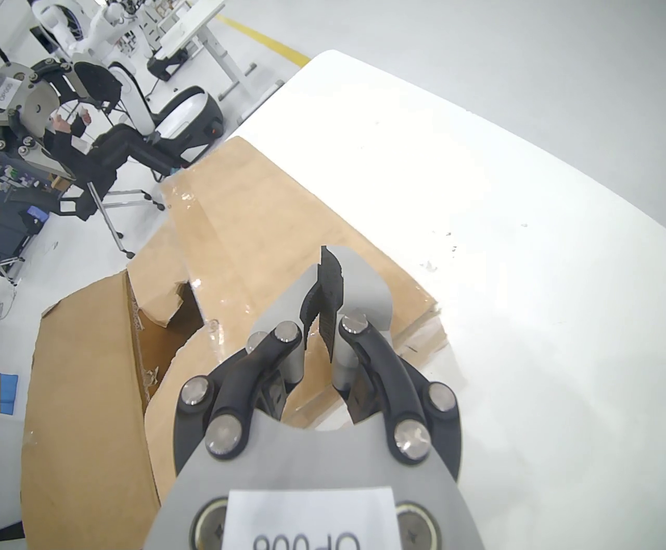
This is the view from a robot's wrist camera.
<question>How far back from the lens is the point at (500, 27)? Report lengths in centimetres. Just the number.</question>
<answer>115.7</answer>
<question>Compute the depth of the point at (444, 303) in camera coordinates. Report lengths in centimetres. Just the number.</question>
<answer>27.6</answer>
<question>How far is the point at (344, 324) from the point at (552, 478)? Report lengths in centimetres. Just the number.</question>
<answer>26.2</answer>
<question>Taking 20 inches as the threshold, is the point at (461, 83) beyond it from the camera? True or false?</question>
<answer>True</answer>
